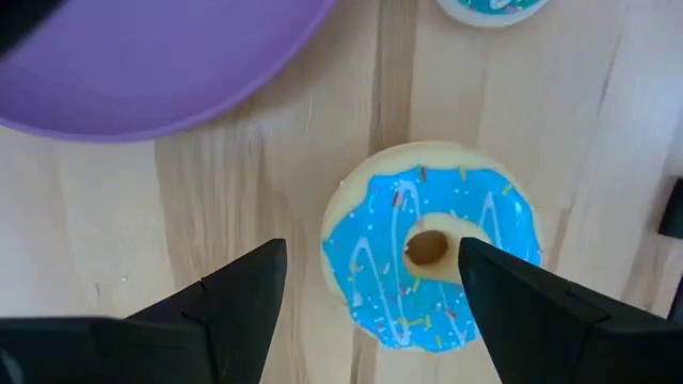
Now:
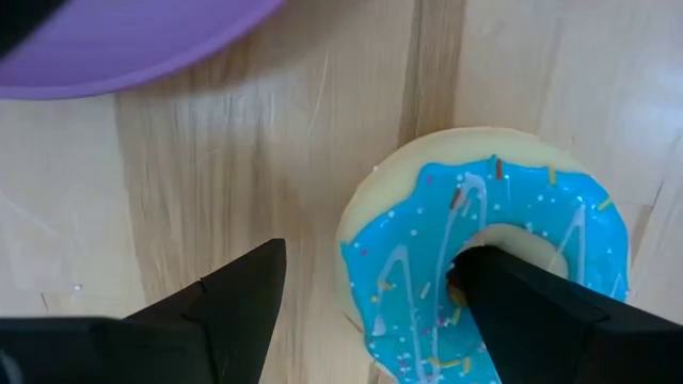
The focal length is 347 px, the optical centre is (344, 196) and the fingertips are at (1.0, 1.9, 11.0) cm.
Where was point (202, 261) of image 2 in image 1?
[219, 259]
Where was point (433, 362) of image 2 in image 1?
[402, 321]
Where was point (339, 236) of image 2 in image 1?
[322, 234]
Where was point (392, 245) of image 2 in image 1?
[356, 238]
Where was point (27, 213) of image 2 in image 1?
[87, 222]
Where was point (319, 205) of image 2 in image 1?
[308, 210]
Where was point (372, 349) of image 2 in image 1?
[355, 317]
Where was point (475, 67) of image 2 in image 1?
[424, 101]
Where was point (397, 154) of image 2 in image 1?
[358, 169]
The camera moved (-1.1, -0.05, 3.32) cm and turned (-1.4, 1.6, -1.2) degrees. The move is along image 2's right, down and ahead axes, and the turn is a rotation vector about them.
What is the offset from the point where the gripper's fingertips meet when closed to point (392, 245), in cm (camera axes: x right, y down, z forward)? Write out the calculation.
Match in image 1: (356, 238)
Lens distortion: small
Corrected for the turn = (356, 238) rotated by (1.4, -1.6, 1.2) degrees = (345, 230)
Disparity in x = 345 - 392 = -47 px
Pixels from centre = 345 - 344 = 1 px
Depth = (focal length * move right - pixels from centre * move ahead) / disparity = (347 * (-1.1) - 1 * 3.32) / (-47) = (-381.7 - 3.32) / (-47) = -385.02 / (-47) = 8.2 cm
Right of the camera = (x - centre x) * depth / focal length = (392 - 344) * 8.2 / 347 = 1.1 cm
Down from the camera = (y - centre y) * depth / focal length = (245 - 196) * 8.2 / 347 = 1.2 cm
Offset = (right, down, depth) - fingertips = (1.1, 1.2, 8.2) - (1.0, 1.9, 11.0) = (0.1, -0.7, -2.8) cm
Between the fingers? maybe
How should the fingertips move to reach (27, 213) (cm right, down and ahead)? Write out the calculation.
Match in image 1: (87, 222)
Lens distortion: small
Corrected for the turn = (87, 222) rotated by (1.4, -1.6, 1.2) degrees = (72, 208)
Disparity in x = 72 - 27 = 45 px
Pixels from centre = 72 - 344 = -272 px
Depth = (focal length * move right - pixels from centre * move ahead) / disparity = (347 * (-1.1) - (-272) * 3.32) / 45 = (-381.7 - (-903.04)) / 45 = 521.34 / 45 = 11.6 cm
Right of the camera = (x - centre x) * depth / focal length = (27 - 344) * 11.6 / 347 = -10.6 cm
Down from the camera = (y - centre y) * depth / focal length = (213 - 196) * 11.6 / 347 = 0.6 cm
Offset = (right, down, depth) - fingertips = (-10.6, 0.6, 11.6) - (1.0, 1.9, 11.0) = (-11.6, -1.3, 0.6) cm
Between the fingers? no
